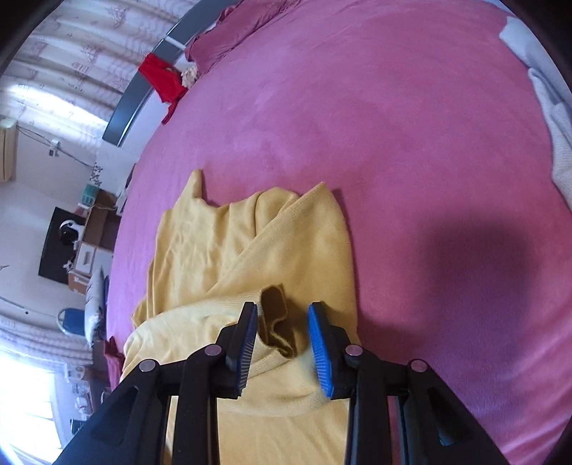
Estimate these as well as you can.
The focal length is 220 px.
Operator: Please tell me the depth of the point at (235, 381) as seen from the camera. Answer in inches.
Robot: approximately 2.5 inches
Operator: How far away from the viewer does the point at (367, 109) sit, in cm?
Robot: approximately 13.0 centimetres
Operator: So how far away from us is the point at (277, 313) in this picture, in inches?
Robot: approximately 4.8 inches
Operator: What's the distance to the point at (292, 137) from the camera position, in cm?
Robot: approximately 17.3 centimetres
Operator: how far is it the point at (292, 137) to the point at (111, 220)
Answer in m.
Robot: approximately 2.413 metres
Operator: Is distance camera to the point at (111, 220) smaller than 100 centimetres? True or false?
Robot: false
